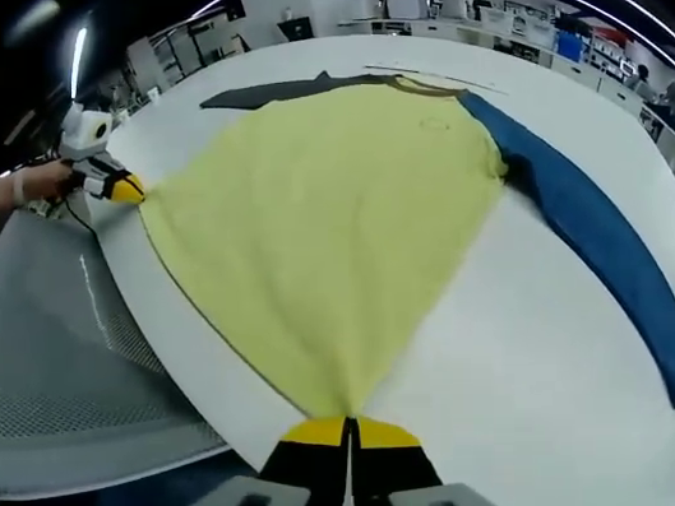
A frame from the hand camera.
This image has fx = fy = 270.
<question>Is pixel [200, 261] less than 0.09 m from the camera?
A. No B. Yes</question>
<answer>A</answer>
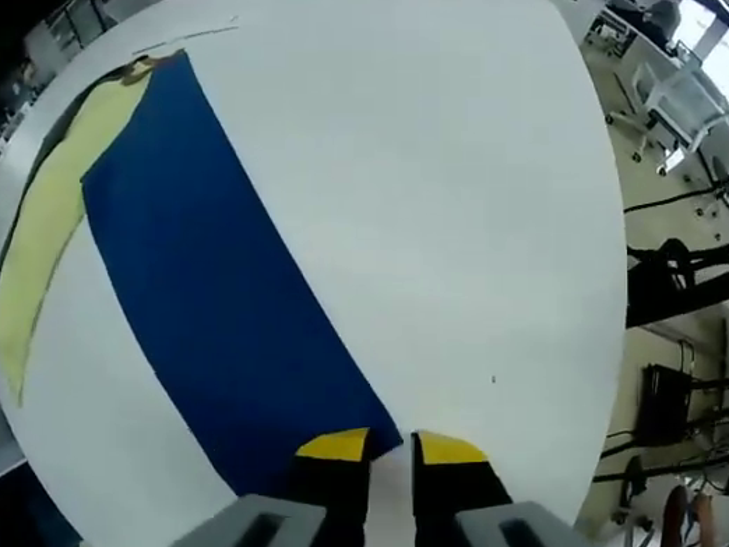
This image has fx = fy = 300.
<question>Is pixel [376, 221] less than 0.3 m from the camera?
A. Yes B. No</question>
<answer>A</answer>
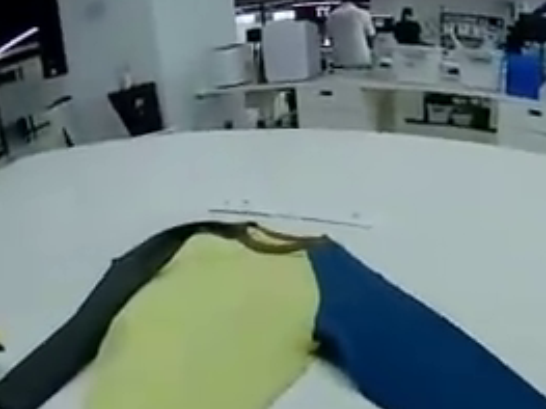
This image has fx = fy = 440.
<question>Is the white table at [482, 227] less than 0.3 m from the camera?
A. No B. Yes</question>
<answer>A</answer>
